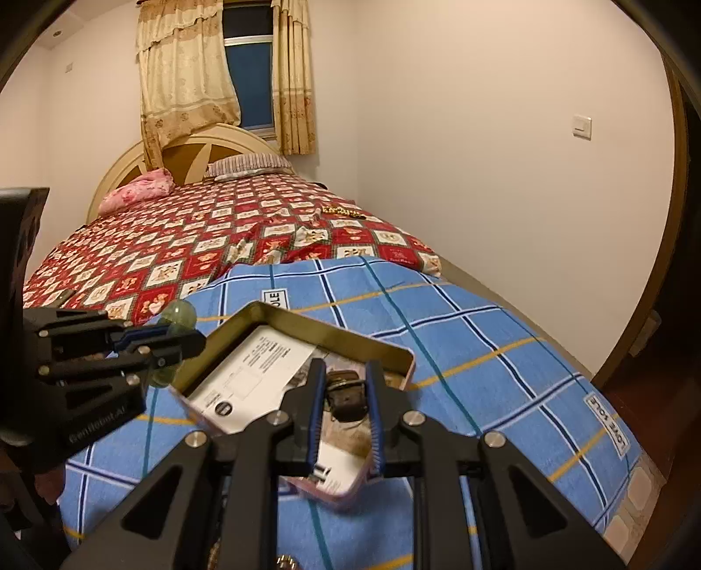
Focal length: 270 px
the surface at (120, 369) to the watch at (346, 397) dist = 0.112 metres
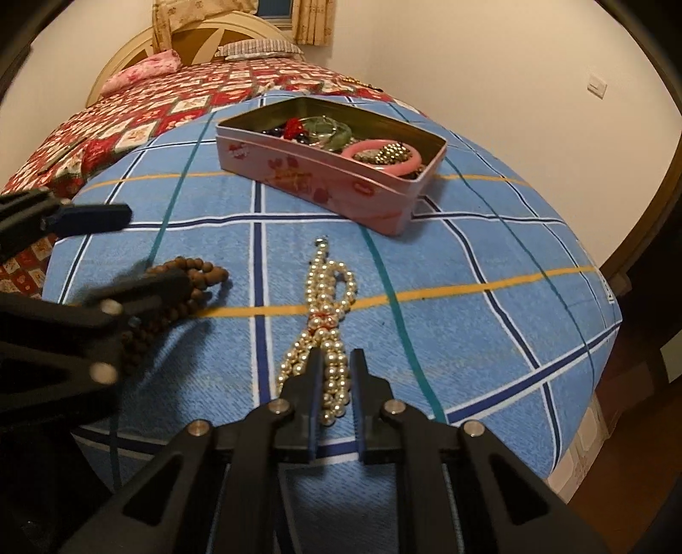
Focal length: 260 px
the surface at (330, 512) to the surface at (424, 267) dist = 0.156 metres
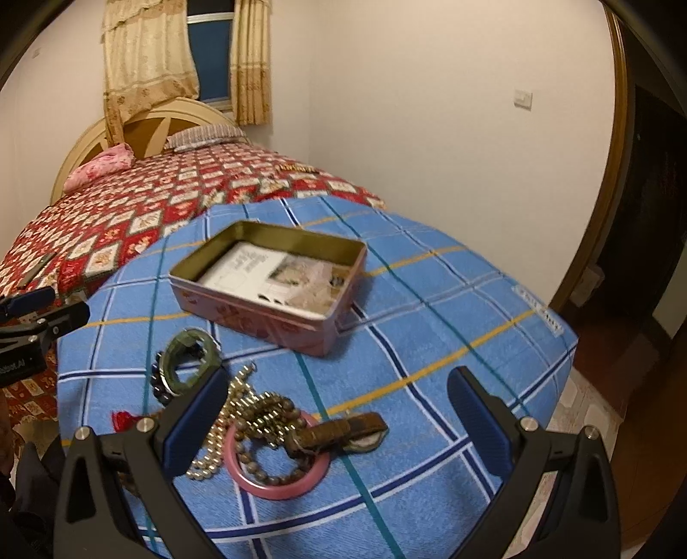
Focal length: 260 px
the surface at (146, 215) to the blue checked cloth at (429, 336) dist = 0.654 metres
